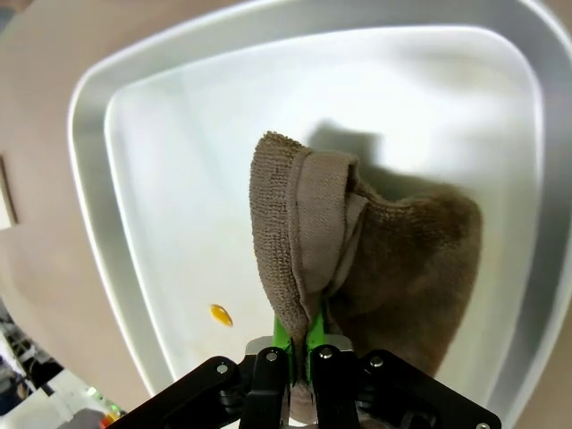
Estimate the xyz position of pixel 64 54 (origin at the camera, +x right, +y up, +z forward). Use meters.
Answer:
(-0.194, 0.145, 0.212)

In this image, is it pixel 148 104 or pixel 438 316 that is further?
pixel 148 104

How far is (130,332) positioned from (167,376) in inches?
2.58

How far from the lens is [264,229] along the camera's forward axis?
0.367ft

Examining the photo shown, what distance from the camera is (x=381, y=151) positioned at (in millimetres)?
143

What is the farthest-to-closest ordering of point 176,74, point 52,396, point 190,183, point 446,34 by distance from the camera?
point 52,396
point 190,183
point 176,74
point 446,34

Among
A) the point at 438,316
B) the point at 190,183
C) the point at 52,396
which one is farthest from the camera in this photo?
the point at 52,396

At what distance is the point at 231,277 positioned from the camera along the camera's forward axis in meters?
0.206

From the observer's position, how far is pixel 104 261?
0.739ft

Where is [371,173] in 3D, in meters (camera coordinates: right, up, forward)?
(0.040, 0.022, 0.148)

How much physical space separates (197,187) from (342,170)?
0.112 meters

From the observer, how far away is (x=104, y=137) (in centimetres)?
21.0

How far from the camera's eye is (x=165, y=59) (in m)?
0.160

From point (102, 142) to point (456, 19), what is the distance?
232 mm

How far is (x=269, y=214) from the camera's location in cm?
11.1

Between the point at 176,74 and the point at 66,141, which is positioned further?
the point at 66,141

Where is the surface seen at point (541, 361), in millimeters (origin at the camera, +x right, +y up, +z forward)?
(133, -73, 121)

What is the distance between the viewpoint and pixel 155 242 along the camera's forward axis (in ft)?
0.742

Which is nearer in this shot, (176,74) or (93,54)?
(176,74)

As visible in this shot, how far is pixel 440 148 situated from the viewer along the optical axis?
0.131 metres

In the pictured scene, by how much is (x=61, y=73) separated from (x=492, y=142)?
322mm

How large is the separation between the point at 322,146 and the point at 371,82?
0.039 m

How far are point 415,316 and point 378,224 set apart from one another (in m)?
0.051
